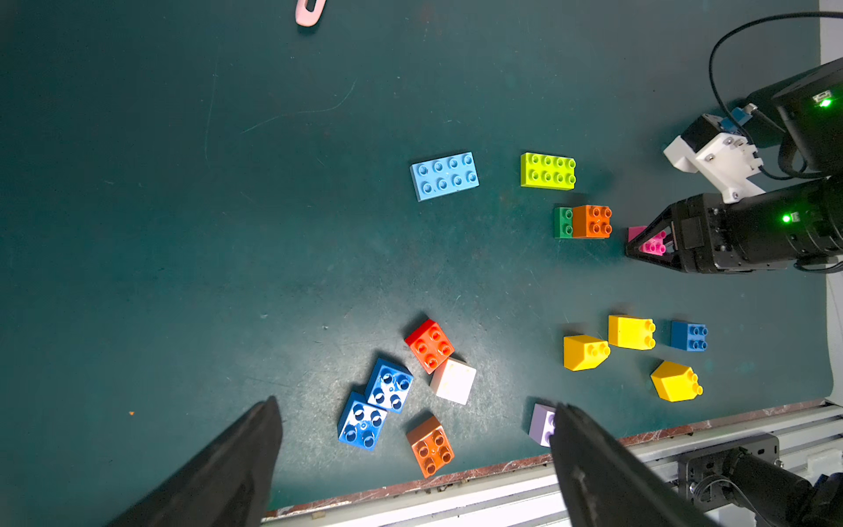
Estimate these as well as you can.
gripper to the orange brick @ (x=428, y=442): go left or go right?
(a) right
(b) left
a
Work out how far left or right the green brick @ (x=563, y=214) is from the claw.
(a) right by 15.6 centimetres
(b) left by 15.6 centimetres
a
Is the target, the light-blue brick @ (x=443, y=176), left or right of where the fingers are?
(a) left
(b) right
b
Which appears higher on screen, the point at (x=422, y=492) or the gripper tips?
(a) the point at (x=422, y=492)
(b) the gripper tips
b
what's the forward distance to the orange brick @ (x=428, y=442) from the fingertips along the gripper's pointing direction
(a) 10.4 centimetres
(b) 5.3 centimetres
a
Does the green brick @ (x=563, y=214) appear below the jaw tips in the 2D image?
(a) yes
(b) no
b
